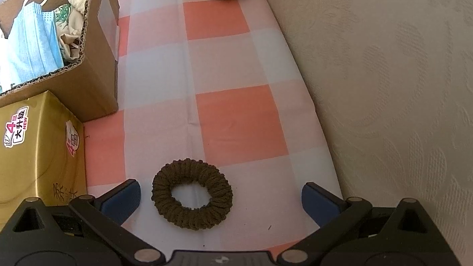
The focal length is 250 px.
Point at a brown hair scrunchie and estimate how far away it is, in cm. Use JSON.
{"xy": [177, 173], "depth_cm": 14.6}
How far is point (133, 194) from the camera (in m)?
0.117
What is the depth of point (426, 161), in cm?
8.1
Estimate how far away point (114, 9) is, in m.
0.204
